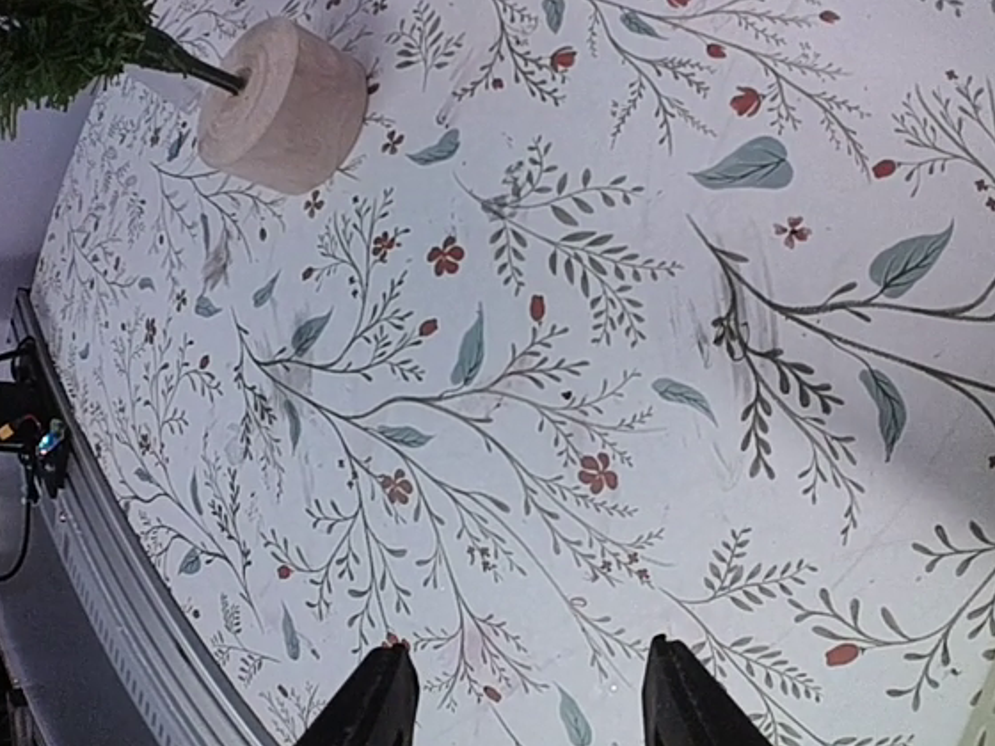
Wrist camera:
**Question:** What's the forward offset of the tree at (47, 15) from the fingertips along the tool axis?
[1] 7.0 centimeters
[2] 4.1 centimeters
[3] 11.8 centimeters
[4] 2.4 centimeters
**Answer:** [3] 11.8 centimeters

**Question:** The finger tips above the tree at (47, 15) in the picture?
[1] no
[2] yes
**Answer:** [1] no

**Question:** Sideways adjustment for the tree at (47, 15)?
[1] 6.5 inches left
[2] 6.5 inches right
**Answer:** [1] 6.5 inches left

